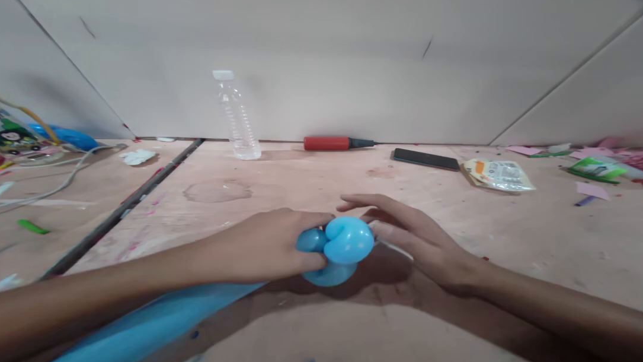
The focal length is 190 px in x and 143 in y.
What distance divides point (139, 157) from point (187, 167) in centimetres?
12.1

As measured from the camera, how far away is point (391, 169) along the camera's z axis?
47.6 centimetres

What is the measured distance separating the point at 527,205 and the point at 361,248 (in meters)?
0.45

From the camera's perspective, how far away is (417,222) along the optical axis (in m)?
0.19

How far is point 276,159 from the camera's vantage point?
480 mm

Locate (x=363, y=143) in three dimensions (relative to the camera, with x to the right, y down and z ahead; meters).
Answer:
(0.114, -0.137, 0.540)

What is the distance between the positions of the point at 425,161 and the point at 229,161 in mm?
505

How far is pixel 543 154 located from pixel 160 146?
1.13 metres

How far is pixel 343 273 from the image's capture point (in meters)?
0.19

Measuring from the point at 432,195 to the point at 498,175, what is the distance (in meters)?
0.22

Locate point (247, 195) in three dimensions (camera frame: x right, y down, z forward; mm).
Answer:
(-138, 35, 353)

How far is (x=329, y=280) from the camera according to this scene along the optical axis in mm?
197

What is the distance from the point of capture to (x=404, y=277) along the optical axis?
0.771ft

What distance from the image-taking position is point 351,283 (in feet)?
0.74

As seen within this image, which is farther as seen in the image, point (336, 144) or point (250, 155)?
point (336, 144)

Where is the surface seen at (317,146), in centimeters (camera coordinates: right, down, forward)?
(-1.3, -12.1, 51.9)

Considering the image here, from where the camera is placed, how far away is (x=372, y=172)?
18.01 inches

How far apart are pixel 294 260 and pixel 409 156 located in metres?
0.51

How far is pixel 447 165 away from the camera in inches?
20.33

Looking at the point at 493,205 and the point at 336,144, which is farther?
the point at 336,144
